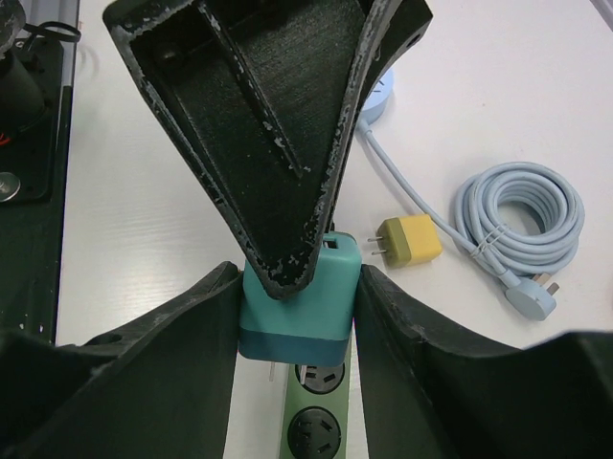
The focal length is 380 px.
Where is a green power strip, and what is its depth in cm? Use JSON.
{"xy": [318, 404], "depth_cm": 26.5}
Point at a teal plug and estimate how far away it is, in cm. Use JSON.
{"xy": [303, 329], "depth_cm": 12.8}
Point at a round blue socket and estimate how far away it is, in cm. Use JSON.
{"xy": [375, 104], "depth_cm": 38.5}
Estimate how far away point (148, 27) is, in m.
0.087
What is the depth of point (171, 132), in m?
0.095
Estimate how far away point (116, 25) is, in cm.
8.7
